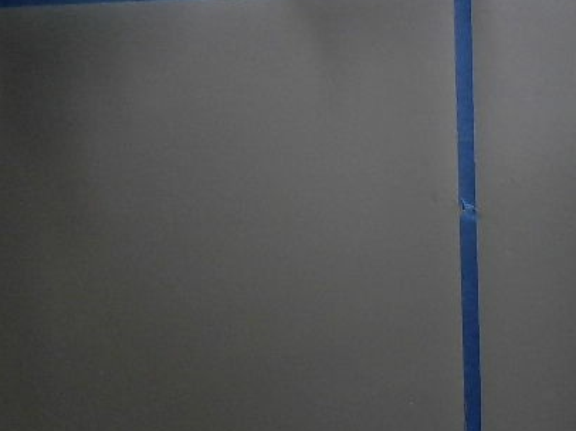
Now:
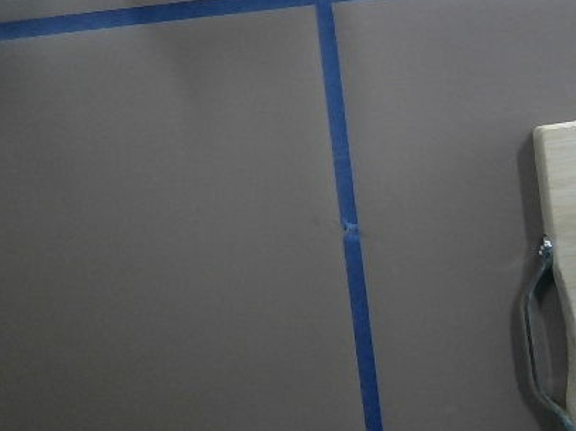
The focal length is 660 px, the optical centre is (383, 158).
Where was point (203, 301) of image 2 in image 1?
[321, 263]
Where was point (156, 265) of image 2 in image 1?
[281, 225]
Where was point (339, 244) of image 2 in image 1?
[455, 222]
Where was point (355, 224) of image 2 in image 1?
[473, 205]
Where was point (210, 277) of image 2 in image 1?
[330, 241]
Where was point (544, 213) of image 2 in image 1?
out of view
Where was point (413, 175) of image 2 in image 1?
[535, 162]
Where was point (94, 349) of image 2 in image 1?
[217, 297]
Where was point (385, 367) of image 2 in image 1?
[488, 347]
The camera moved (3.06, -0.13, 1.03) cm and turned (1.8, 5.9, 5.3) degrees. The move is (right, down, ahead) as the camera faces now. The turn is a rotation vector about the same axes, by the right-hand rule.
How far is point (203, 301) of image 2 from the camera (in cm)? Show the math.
In image 1: (321, 263)
Lens distortion: small
With the camera's turn undone = (321, 263) rotated by (-1.8, -5.9, -5.3) degrees = (262, 295)
Parallax in x = 262 − 203 = 59 px
Pixels from centre = 262 − 383 = -121 px
Depth = (focal length × move right − pixels from centre × move ahead) ÷ parallax = (660 × 3.06 − (-121) × 1.03) ÷ 59 = (2019.6 − (-124.63)) ÷ 59 = 2144.23 ÷ 59 = 36.3 cm
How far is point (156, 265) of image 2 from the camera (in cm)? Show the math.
In image 1: (281, 225)
Lens distortion: small
With the camera's turn undone = (281, 225) rotated by (-1.8, -5.9, -5.3) degrees = (217, 260)
Parallax in x = 217 − 156 = 61 px
Pixels from centre = 217 − 383 = -166 px
Depth = (focal length × move right − pixels from centre × move ahead) ÷ parallax = (660 × 3.06 − (-166) × 1.03) ÷ 61 = (2019.6 − (-170.98)) ÷ 61 = 2190.58 ÷ 61 = 35.9 cm
